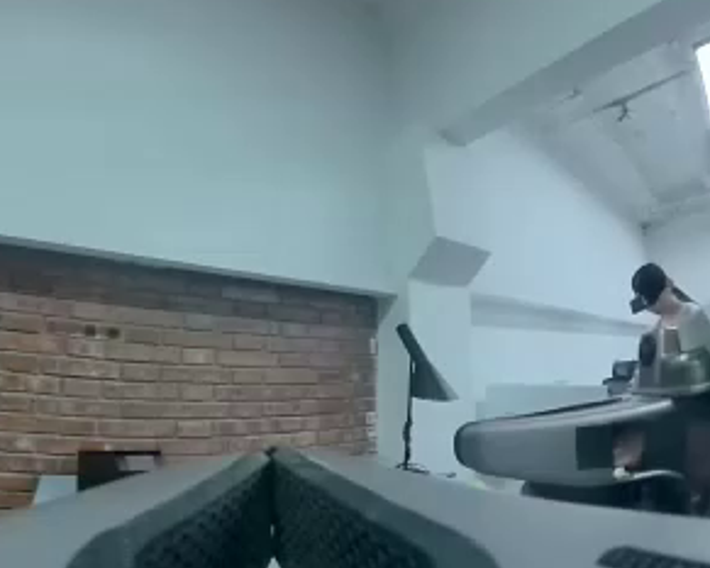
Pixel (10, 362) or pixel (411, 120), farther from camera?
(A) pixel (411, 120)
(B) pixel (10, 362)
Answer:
A
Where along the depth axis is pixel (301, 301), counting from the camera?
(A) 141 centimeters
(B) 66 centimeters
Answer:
A
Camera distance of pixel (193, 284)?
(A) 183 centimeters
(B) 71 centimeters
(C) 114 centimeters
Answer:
C
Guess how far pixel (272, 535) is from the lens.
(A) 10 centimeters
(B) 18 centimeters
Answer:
A
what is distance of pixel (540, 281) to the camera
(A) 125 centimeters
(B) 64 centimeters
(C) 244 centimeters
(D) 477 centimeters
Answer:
C
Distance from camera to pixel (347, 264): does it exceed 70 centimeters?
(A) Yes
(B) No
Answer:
A
